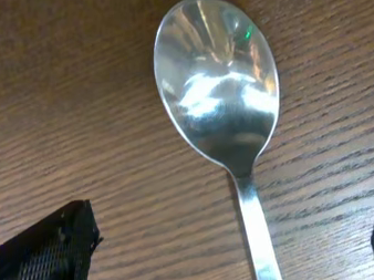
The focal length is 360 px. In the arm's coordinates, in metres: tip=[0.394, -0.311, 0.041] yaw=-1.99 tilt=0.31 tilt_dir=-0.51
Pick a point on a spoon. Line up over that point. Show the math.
Spoon: at (215, 79)
Spot straight below the gripper: (227, 164)
Error right in the picture ≈ -0.005 m
Error up in the picture ≈ 0.033 m
Picture right, in the arm's axes = (cos(yaw), sin(yaw)) = (cos(-1.99), sin(-1.99)) = (-0.407, -0.913)
Picture up, in the arm's axes = (-sin(yaw), cos(yaw)) = (0.913, -0.407)
Move = error right · picture right + error up · picture up = -0.005 · (-0.407, -0.913) + 0.033 · (0.913, -0.407) = (0.032, -0.009) m
Goal = tip + move = (0.394, -0.311) + (0.032, -0.009) = (0.426, -0.320) m
Length of the move = √(0.032² + (-0.009)²) = 0.033 m
Already lined up (within 0.02 m)? 0.033 ≥ 0.02, so no
